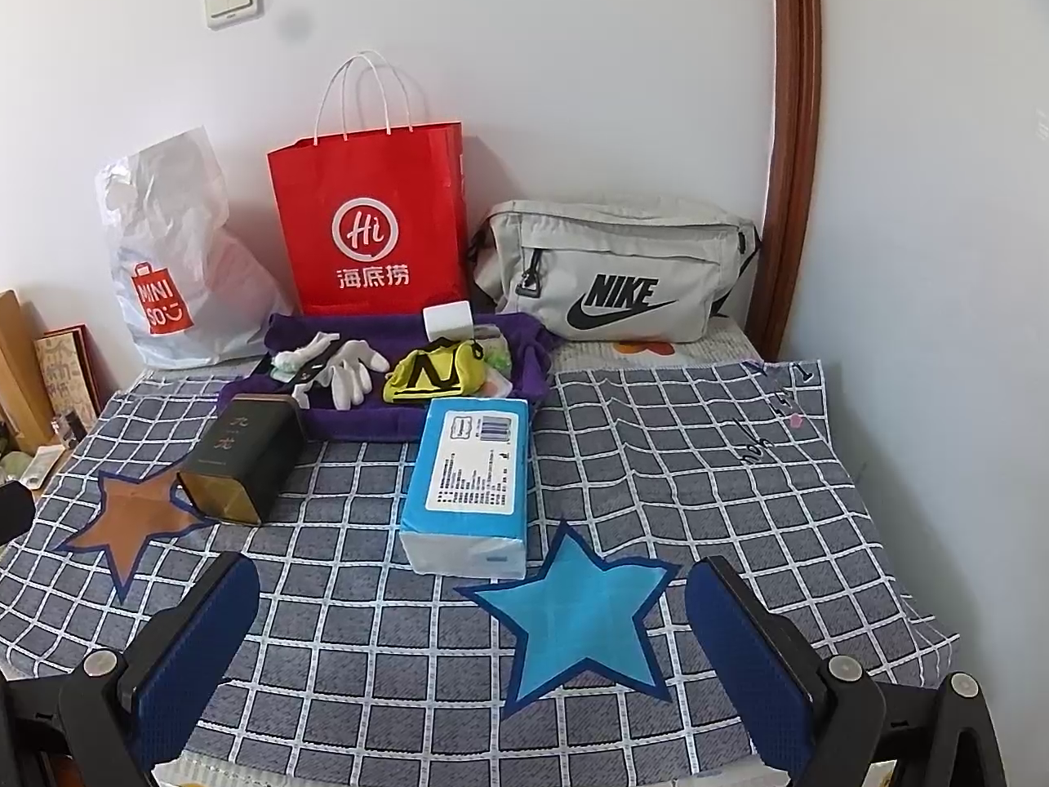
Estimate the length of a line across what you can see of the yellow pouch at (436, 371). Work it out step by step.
Physical size ≈ 10.8 cm
Opposite edges: (388, 377), (485, 366)
Size in pixels = √((485 − 388)² + (377 − 366)²) = 98 px
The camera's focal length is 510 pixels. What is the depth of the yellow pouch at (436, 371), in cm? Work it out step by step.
Distance from the camera = focal length × physical size / size in pixels = 510 × 10.8 / 98 = 56.2 cm
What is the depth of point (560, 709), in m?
0.279
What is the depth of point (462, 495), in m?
0.367
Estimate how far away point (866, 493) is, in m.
0.505
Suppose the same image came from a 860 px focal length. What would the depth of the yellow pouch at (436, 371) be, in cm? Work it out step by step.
Distance from the camera = focal length × physical size / size in pixels = 860 × 10.8 / 98 = 94.8 cm
